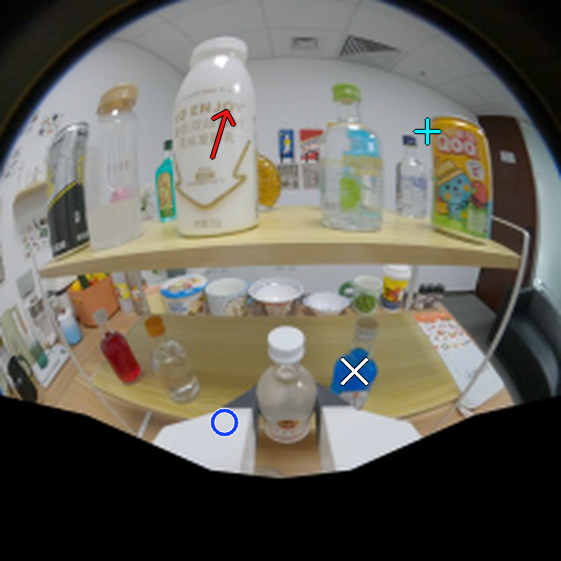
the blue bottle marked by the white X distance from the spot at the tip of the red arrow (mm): 201
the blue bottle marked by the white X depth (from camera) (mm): 161
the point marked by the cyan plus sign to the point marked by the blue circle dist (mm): 2533
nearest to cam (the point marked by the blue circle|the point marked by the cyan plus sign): point marked by the blue circle
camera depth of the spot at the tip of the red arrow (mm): 87
